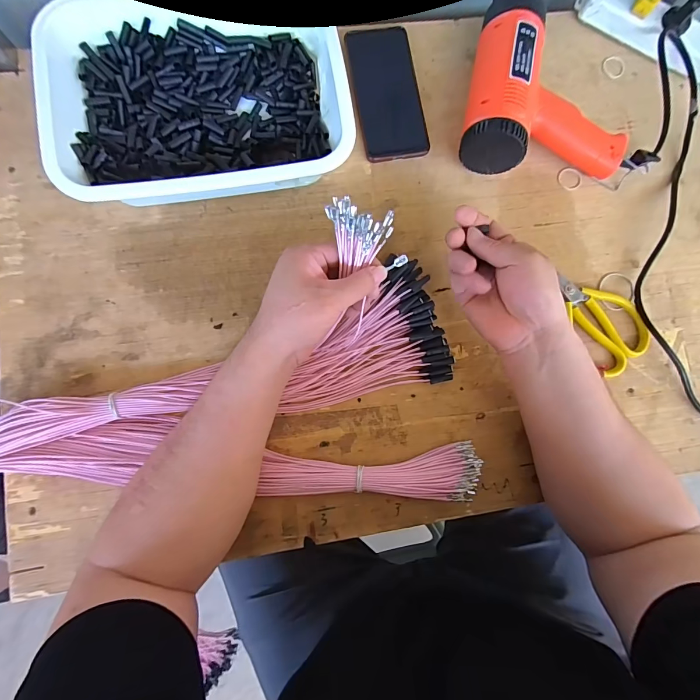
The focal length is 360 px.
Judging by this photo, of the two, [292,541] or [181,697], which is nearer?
[181,697]

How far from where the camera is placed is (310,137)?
40.1 centimetres

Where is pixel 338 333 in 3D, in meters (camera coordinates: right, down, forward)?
(-0.012, -0.017, 0.387)

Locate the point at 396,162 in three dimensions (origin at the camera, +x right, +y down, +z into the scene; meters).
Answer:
(0.056, -0.223, 0.425)

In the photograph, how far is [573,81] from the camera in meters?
0.45

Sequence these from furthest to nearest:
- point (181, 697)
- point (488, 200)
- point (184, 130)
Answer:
point (488, 200) → point (184, 130) → point (181, 697)

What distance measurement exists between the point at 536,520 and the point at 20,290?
0.67m

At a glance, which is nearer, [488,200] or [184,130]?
[184,130]

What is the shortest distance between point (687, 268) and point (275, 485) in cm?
54.3

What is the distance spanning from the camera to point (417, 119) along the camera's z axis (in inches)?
16.86

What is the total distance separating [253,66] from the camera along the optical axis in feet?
1.33

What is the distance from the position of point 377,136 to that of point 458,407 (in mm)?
332

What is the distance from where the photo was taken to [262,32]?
39.3 centimetres

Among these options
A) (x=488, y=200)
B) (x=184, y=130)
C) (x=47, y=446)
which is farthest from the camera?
(x=488, y=200)

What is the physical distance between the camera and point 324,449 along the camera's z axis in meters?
0.39

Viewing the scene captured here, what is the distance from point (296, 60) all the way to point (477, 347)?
0.38 m

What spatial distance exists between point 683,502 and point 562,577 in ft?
0.61

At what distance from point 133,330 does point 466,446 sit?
38.0 centimetres

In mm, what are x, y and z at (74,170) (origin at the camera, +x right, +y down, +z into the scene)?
(-263, -171, 339)

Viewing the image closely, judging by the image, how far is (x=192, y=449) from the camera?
297 millimetres

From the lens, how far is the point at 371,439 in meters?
0.39

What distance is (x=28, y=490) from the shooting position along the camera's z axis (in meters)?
0.36

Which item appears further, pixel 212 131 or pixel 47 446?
pixel 212 131
